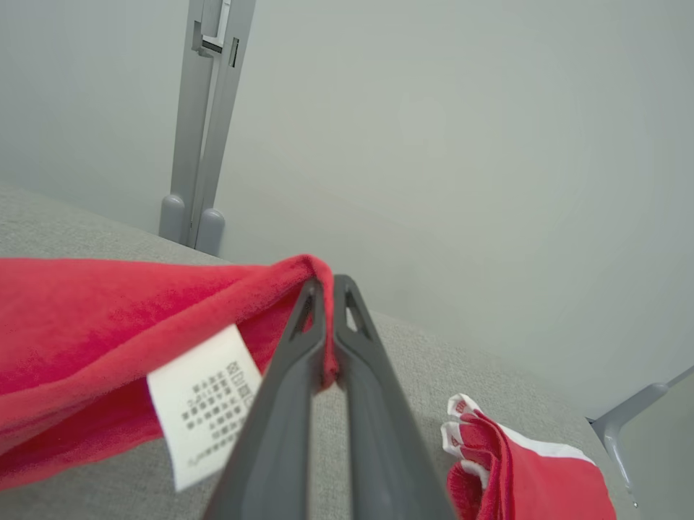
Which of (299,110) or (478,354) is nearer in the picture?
(478,354)

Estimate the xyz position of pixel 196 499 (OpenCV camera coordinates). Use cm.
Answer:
(-7.6, 12.2, 17.2)

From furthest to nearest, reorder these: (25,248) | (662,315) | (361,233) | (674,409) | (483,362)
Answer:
(674,409) → (662,315) → (361,233) → (483,362) → (25,248)

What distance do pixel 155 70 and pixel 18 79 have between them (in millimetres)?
226

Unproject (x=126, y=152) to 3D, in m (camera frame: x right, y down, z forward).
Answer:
(-0.351, -0.173, 0.536)

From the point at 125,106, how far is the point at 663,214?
0.817 metres

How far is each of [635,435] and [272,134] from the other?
3.140 ft

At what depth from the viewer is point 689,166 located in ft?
1.677

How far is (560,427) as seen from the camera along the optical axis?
0.353 meters

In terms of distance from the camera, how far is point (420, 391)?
300mm

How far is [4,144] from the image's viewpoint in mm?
531

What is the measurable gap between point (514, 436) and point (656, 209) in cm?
48.7

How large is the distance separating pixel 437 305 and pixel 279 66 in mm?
480

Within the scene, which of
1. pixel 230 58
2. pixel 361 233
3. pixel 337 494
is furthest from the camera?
pixel 361 233

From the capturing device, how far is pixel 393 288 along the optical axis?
0.665m

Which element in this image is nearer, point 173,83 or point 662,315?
point 173,83

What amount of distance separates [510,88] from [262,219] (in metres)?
0.406

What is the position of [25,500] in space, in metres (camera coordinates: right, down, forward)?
(-0.145, 0.109, 0.142)

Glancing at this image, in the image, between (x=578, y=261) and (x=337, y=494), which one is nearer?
(x=337, y=494)

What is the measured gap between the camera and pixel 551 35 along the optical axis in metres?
0.432

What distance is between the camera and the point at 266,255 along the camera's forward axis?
2.099 feet

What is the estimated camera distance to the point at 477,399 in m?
0.324

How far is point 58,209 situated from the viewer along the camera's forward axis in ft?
0.997
